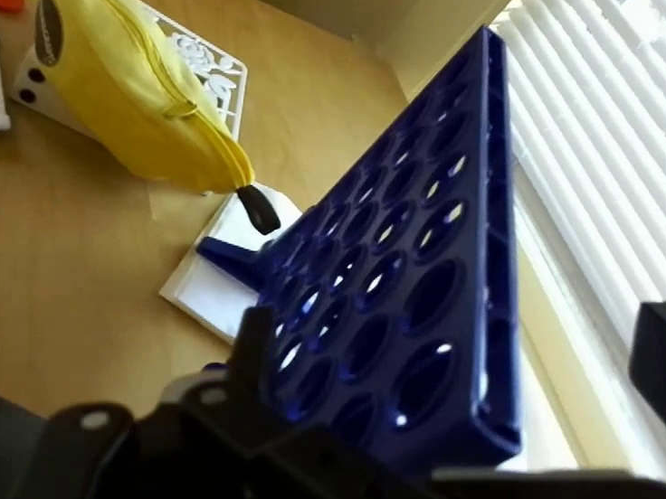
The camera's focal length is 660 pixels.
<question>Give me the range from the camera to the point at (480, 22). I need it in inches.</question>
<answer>32.8 inches</answer>
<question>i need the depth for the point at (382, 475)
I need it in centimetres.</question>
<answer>8.7 centimetres</answer>
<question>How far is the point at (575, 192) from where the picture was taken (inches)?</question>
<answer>28.4 inches</answer>
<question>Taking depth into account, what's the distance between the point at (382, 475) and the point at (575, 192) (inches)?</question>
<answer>27.2 inches</answer>
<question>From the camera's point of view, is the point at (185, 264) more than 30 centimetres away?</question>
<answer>yes</answer>
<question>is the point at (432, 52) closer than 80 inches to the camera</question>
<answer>yes</answer>
